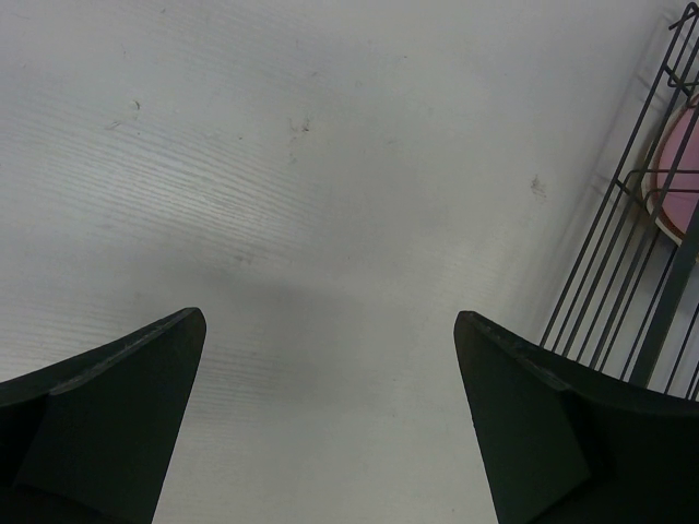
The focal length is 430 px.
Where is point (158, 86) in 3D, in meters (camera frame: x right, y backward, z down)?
(-0.103, -0.233, -0.100)

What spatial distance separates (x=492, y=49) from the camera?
309 mm

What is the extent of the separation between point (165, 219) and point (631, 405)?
0.23 meters

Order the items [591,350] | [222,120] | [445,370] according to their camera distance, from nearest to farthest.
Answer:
[222,120], [445,370], [591,350]

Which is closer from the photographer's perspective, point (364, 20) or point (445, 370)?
point (364, 20)

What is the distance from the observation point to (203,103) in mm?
242

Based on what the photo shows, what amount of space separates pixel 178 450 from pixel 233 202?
150 millimetres

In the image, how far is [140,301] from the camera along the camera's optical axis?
0.780 feet

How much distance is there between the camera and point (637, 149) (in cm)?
37.0

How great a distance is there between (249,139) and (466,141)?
15.6cm

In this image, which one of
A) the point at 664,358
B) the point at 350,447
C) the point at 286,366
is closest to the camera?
the point at 286,366

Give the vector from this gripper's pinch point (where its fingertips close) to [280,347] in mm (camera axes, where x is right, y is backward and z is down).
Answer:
(-35, -120, 33)

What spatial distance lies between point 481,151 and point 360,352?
0.17 m

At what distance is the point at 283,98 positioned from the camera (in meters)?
0.26

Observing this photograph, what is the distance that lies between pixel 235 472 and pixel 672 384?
41.9 centimetres

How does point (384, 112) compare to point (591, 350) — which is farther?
point (591, 350)

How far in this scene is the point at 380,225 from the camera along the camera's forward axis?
28.8 centimetres

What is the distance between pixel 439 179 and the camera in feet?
0.99

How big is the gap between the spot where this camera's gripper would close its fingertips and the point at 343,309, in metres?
0.13

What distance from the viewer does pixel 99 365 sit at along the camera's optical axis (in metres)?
0.09

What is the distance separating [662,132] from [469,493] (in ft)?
1.15

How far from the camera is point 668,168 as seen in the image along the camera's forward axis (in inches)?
14.26

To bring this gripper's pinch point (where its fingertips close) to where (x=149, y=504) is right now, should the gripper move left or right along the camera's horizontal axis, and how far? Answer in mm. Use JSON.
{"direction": "left", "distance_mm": 45}

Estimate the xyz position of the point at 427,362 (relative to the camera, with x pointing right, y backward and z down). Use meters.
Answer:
(0.060, -0.311, 0.069)

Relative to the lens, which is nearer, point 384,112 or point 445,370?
point 384,112

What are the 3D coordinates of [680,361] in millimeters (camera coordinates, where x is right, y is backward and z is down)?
(333, -418, 92)

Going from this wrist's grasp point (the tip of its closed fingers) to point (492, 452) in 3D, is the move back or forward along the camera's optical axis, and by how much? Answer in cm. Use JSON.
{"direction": "back", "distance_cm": 3.5}
